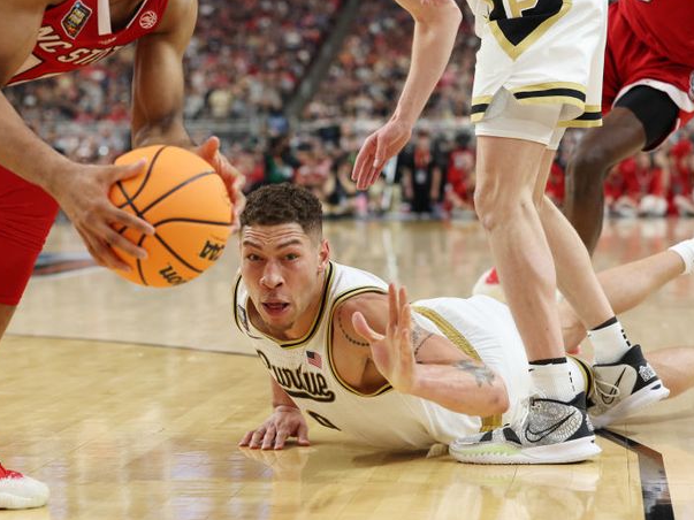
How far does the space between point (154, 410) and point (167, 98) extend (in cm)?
150

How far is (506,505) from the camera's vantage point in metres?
3.10

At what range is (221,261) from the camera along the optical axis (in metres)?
11.6

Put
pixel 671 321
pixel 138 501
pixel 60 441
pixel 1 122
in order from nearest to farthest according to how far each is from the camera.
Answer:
1. pixel 1 122
2. pixel 138 501
3. pixel 60 441
4. pixel 671 321

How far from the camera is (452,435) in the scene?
3.78 m

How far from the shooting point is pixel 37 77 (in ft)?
11.6

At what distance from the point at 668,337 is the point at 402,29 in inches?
875

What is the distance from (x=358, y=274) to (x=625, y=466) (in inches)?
39.2

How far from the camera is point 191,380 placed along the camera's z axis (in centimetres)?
514

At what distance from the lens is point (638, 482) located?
3.33m

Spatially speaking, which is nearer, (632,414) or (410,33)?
(632,414)

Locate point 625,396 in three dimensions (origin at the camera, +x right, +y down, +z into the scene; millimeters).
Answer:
(963, 472, 4051)

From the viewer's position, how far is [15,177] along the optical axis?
10.2ft

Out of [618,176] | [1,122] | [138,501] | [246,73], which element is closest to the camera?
[1,122]

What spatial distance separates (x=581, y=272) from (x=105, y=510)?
1898 mm

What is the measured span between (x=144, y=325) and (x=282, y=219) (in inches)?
149

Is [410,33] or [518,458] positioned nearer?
[518,458]

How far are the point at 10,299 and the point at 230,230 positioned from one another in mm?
764

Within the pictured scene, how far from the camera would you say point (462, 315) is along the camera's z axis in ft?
13.3

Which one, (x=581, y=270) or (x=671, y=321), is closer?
(x=581, y=270)

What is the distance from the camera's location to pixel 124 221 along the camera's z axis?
8.23 feet

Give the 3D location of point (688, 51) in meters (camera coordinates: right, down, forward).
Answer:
(1.51, -0.93, 5.19)

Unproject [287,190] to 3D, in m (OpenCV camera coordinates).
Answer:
(-0.18, -0.21, 3.50)
